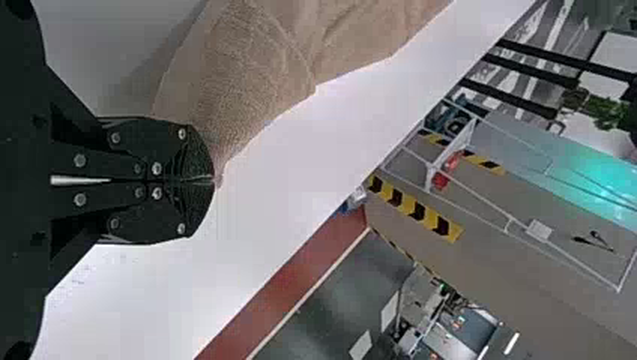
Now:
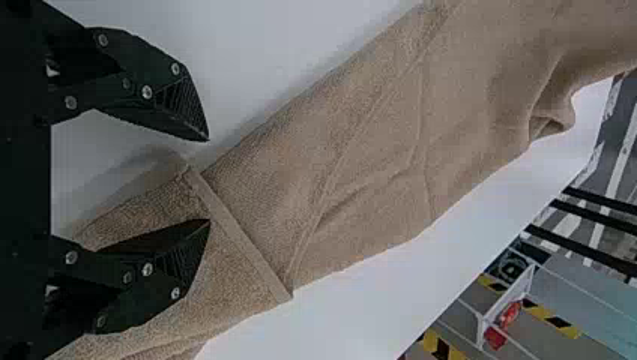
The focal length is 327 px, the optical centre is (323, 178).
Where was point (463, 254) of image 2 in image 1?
[435, 74]
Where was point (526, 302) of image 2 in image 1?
[466, 152]
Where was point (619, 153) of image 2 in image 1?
[559, 14]
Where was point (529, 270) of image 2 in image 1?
[471, 124]
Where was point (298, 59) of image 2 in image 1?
out of view
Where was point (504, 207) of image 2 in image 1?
[469, 33]
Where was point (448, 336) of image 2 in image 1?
[402, 186]
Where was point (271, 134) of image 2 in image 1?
out of view
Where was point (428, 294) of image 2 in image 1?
[408, 107]
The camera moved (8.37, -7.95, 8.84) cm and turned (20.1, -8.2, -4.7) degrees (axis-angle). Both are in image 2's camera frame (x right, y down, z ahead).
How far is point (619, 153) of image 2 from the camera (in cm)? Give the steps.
In image 1: (559, 14)
Lens distortion: small
Without the rotation = (559, 14) rotated by (-20.1, 8.2, 4.7) degrees = (618, 151)
Shift in y = 151 - 153 = -2 px, too small to triangulate
Estimated depth ≈ 415.2 cm
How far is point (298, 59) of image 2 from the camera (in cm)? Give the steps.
In image 1: out of view, so can't triangulate
Estimated depth ≈ 24.2 cm
